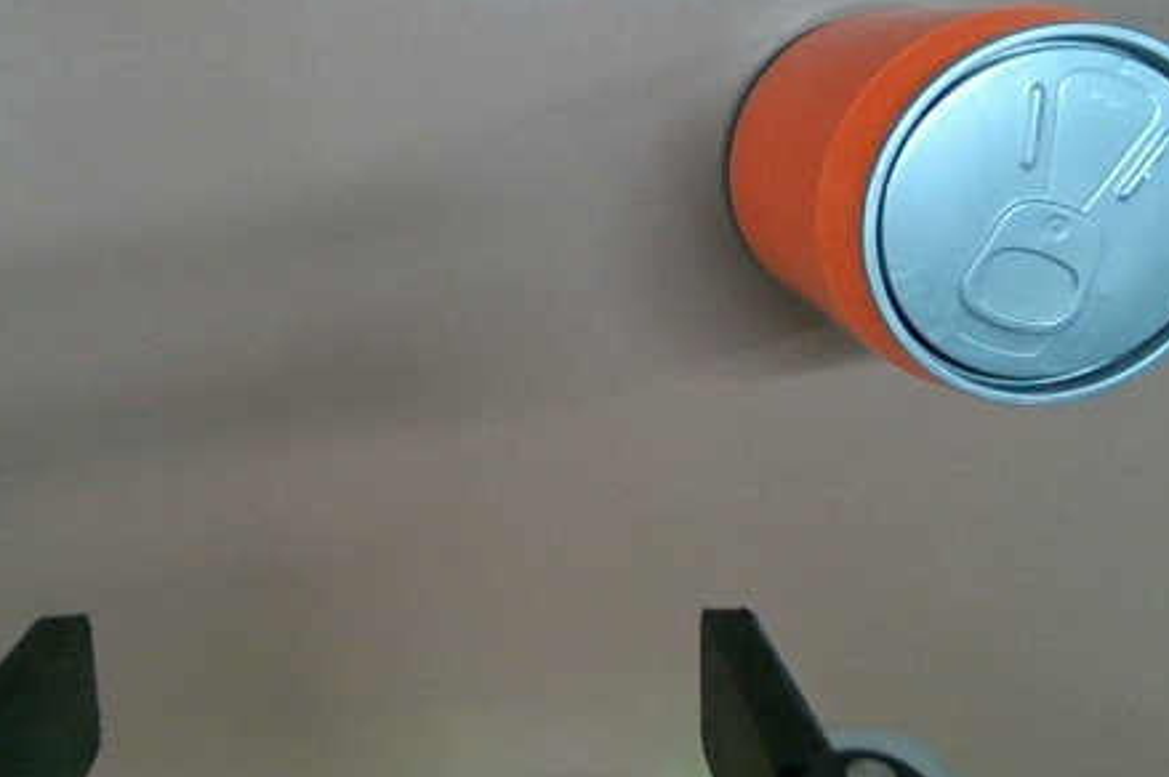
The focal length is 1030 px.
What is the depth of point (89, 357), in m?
0.665
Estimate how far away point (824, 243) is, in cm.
48.2
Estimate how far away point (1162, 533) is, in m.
0.679
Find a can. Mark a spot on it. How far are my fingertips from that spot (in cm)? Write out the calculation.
Where the fingertips would meet: pixel (399, 626), depth: about 16.4 cm
Can: pixel (1007, 192), depth: about 44.1 cm
Forward = object depth - fingertip depth = 44.1 - 16.4 = 27.7 cm
Right of the fingertips: about 24.3 cm
Down from the fingertips: about -8.5 cm
Distance = sqrt(forward^2 + right^2 + down^2) = sqrt(27.7^2 + 24.3^2 + (-8.5)^2) = 37.8 cm
